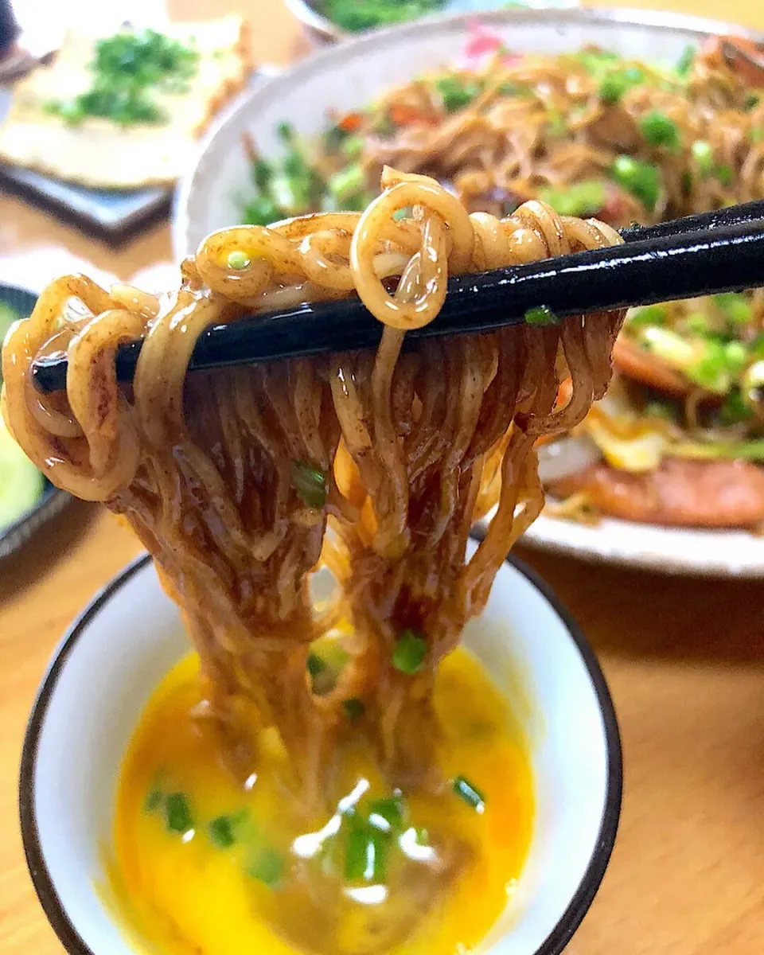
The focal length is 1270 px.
[request] What's the z-distance of the green garnish @ (130, 78) from the camera?
[reply] approx. 47.7 cm
[request] Camera distance of the surface at (564, 286)?
[reply] approx. 23.4 cm
[request] What is the depth value of the surface at (733, 317)?
[reply] approx. 38.6 cm
[request] closer to camera: the surface at (644, 392) or the surface at (347, 760)?
[reply] the surface at (347, 760)
[request] how far apart the green garnish @ (130, 78) and the surface at (347, 760)
[reply] approx. 29.7 cm
[request] how far is the surface at (644, 392) from the surface at (733, 317) in real life
[reply] approx. 4.0 cm
